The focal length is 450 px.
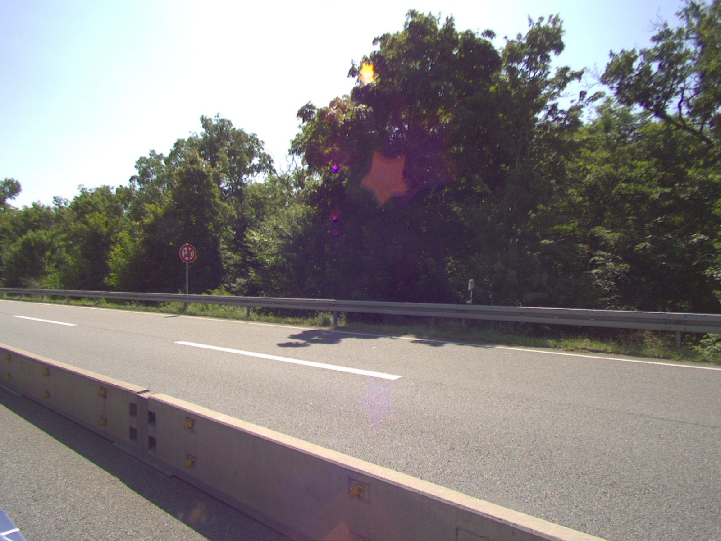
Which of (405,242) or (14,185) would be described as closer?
(405,242)

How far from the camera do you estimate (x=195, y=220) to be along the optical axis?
3134 centimetres

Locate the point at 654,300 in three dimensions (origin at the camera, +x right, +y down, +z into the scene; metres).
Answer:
(12.10, 1.22, 19.44)

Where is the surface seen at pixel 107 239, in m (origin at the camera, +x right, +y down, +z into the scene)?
(-19.84, -2.34, 33.93)

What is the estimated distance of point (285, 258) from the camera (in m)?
19.3

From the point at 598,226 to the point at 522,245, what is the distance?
11093mm

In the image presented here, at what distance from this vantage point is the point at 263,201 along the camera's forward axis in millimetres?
43498

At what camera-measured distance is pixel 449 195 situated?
19.5 metres

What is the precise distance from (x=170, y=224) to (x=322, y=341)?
70.0ft

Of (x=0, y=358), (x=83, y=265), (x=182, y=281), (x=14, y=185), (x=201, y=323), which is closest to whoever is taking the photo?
(x=0, y=358)

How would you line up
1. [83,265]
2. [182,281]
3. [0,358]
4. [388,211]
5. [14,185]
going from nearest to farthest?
[0,358] < [388,211] < [182,281] < [83,265] < [14,185]

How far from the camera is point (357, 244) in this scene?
1805 cm

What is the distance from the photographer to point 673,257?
797 inches

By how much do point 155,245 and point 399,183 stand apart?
18.5 meters

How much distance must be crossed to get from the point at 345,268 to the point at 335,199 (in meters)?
2.90

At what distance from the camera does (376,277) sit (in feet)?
53.9

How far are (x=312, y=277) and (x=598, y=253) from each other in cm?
1406

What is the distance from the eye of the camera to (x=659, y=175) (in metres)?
17.6

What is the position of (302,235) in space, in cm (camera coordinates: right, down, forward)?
(-239, -140, 1811)

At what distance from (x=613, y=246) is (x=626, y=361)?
16.5 meters

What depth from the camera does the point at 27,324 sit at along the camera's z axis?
1438 cm

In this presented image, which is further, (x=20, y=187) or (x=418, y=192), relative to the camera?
(x=20, y=187)

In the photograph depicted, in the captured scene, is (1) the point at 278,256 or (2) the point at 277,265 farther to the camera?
(2) the point at 277,265
